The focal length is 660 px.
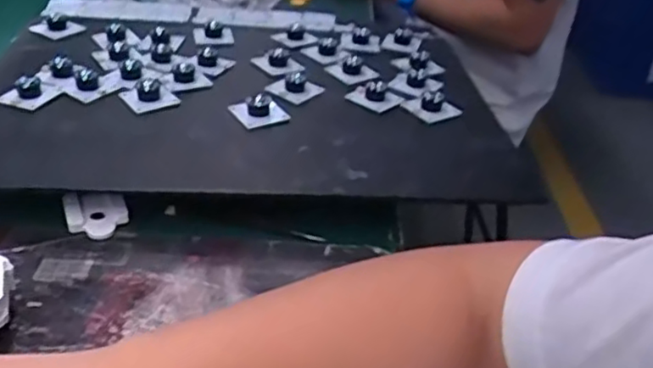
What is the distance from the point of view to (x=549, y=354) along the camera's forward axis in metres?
0.288

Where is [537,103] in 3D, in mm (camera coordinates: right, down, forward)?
(371, -142, 1161)

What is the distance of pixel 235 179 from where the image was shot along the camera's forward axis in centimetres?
51.5

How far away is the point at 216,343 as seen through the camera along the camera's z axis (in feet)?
1.007

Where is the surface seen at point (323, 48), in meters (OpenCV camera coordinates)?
(-0.003, -0.153, 0.746)

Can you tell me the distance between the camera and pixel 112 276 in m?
0.460

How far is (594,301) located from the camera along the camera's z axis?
279 mm

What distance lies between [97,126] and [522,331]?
0.406m

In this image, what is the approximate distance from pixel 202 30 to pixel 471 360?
55.4 cm

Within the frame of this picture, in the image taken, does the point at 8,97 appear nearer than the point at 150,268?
No

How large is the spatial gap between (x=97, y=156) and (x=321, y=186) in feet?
0.590

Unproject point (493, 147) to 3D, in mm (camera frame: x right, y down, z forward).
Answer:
(146, -31, 574)

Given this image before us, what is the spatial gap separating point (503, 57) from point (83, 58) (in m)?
0.678

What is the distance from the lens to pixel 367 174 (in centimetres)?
53.0

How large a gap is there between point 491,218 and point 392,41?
0.329 m

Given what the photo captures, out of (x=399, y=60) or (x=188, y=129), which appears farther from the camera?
(x=399, y=60)

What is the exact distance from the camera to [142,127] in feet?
1.861

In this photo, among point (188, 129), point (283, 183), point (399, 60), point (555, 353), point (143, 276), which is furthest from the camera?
point (399, 60)

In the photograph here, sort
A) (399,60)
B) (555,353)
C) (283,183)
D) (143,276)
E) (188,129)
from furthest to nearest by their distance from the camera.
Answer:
1. (399,60)
2. (188,129)
3. (283,183)
4. (143,276)
5. (555,353)

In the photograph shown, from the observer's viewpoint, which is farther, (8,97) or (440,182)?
(8,97)

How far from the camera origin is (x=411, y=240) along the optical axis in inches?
21.64

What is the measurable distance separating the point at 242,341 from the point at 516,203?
0.286 metres

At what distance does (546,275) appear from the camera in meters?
0.302
